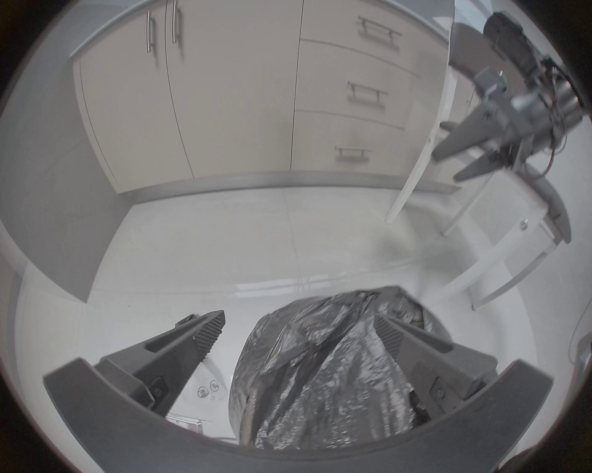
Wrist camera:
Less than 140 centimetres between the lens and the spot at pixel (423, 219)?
yes
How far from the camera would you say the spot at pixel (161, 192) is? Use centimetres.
58.7 centimetres
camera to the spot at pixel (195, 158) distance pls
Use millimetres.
474 millimetres
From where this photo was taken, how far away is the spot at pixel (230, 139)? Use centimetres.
45.4 centimetres
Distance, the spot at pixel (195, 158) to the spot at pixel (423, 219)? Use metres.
1.023 metres
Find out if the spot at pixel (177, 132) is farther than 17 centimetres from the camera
yes
